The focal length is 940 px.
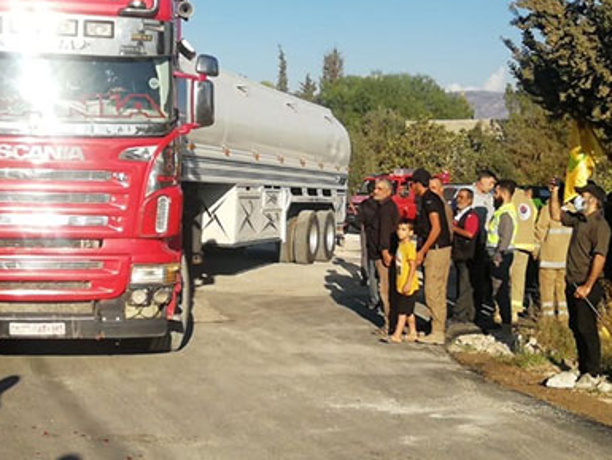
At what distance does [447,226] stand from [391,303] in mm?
1117

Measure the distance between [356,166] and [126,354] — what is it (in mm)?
37564

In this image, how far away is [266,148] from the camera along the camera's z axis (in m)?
16.6

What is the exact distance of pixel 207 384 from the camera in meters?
8.63

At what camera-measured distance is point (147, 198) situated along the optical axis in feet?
28.4

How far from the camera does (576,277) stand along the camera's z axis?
858cm

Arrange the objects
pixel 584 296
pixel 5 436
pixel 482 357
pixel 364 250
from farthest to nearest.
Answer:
pixel 364 250 > pixel 482 357 > pixel 584 296 > pixel 5 436

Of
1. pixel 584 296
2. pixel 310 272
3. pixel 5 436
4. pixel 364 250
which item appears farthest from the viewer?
pixel 310 272

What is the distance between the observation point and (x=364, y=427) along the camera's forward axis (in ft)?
24.3

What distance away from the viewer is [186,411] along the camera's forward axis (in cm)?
764

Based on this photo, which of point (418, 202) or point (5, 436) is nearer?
point (5, 436)

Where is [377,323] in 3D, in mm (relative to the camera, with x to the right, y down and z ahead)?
(920, 1219, 12460)

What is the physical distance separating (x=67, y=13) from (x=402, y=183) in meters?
15.4

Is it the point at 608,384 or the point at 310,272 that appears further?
the point at 310,272

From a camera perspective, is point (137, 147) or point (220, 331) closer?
point (137, 147)

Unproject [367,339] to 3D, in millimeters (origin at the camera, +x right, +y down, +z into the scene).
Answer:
(719, 1289, 11259)

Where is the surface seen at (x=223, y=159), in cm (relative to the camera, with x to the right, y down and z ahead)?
(-122, -103, 1377)

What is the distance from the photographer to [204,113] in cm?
934

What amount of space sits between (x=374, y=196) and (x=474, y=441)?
5748 millimetres

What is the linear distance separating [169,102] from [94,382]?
9.07 ft

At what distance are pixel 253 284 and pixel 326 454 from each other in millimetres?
9693

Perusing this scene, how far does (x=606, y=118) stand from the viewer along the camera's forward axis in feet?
31.8

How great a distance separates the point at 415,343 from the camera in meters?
11.1
